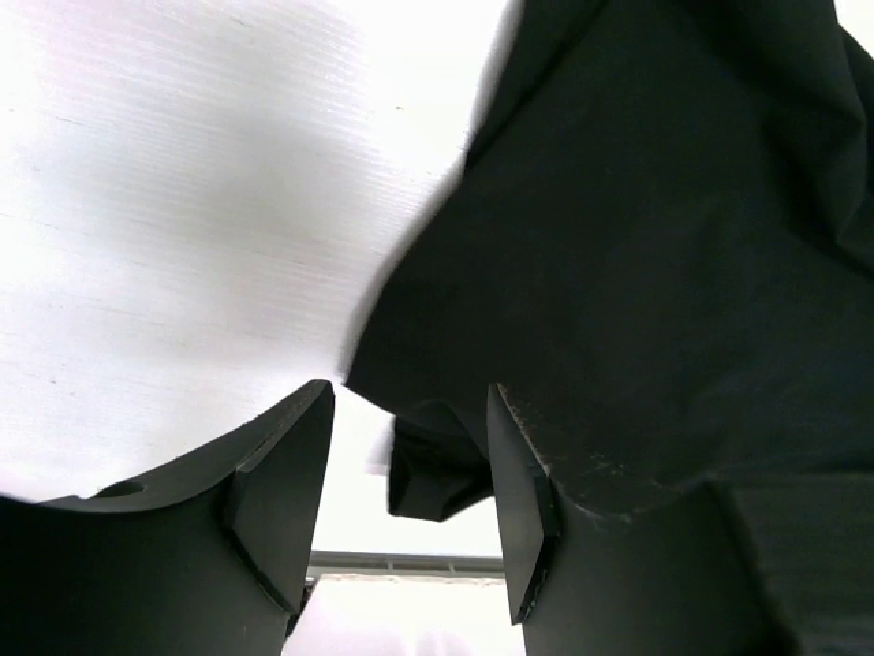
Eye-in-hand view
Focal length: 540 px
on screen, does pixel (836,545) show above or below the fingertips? below
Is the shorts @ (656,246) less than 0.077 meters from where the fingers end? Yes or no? no
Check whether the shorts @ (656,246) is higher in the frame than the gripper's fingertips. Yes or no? yes
